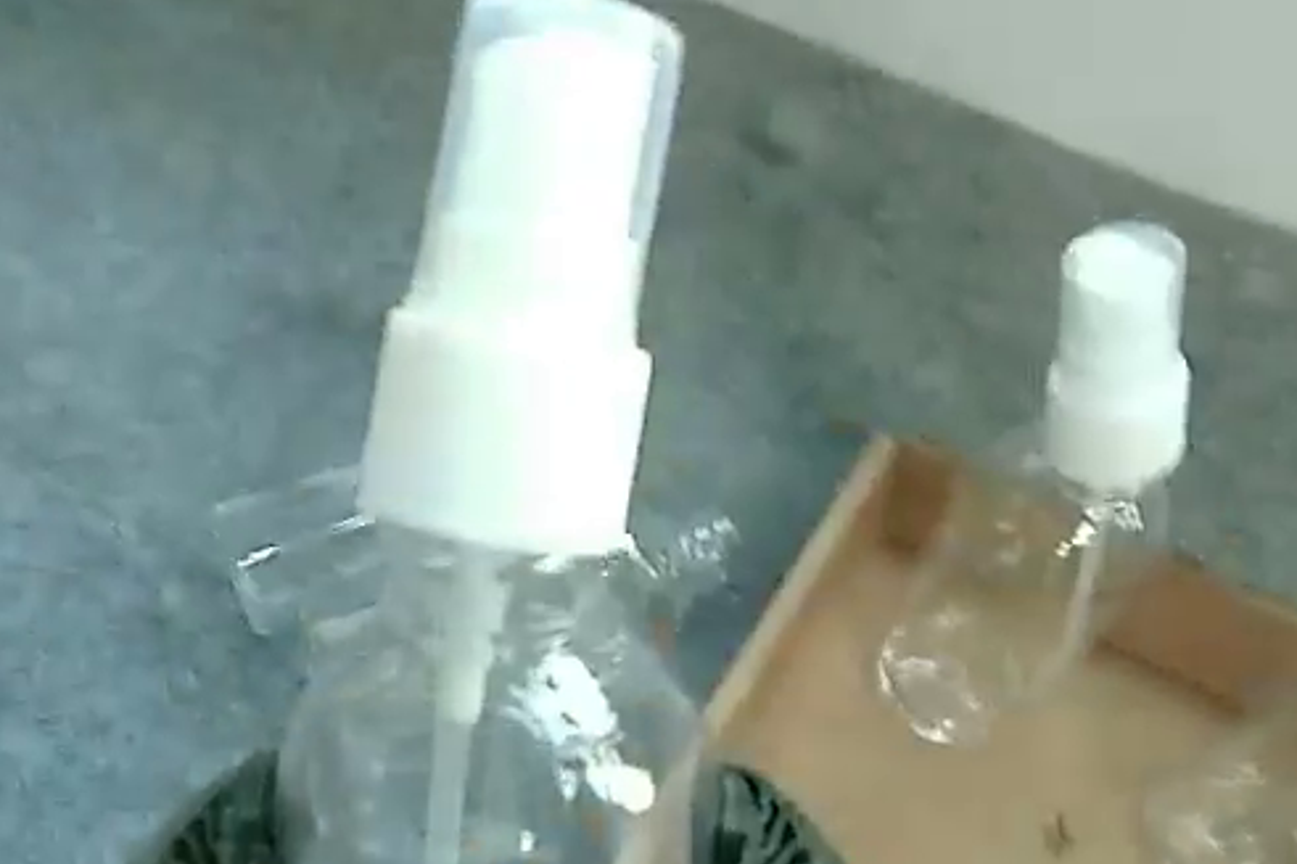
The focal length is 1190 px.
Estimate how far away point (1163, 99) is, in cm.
37.0
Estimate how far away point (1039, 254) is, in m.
0.378
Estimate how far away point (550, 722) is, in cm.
11.7
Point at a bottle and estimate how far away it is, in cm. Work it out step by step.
Pixel: (1057, 524)
Endpoints: (989, 459), (1164, 540)
Apparent size = √((1164 - 989)² + (540 - 459)²) = 193 px
True size ≈ 3.7 cm
Depth = focal length × true size / apparent size = 1190 × 3.7 / 193 = 22.8 cm
